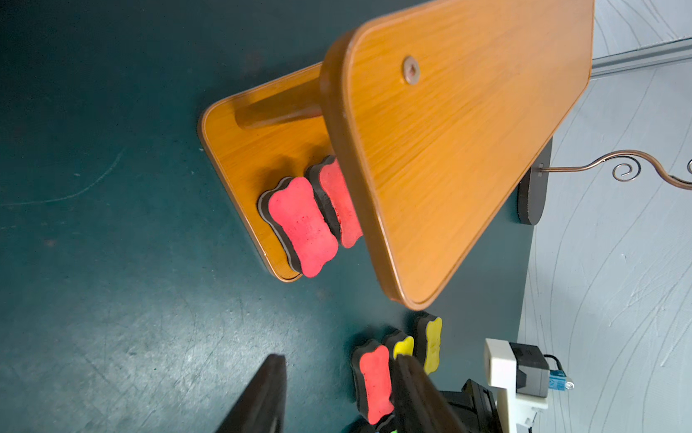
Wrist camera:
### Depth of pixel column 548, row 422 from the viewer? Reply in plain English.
The depth is 64.5 centimetres.

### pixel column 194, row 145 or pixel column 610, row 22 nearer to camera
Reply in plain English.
Pixel column 194, row 145 is closer.

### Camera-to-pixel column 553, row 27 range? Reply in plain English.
The depth is 17.5 centimetres.

